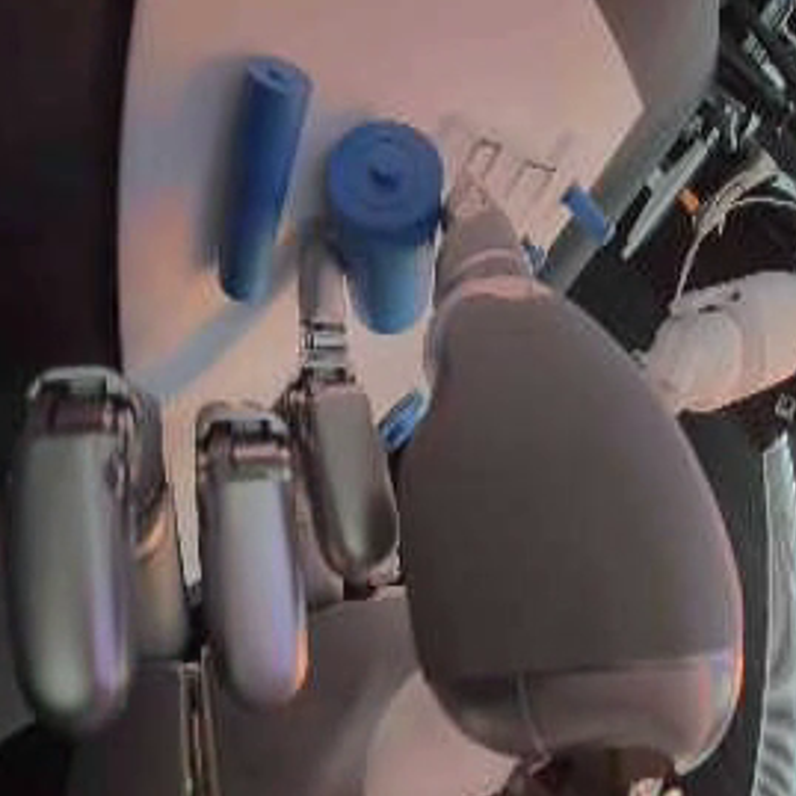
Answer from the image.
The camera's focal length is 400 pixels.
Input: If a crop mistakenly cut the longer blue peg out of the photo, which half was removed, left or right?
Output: left
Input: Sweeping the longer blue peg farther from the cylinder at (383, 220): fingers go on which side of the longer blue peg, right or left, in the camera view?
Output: right
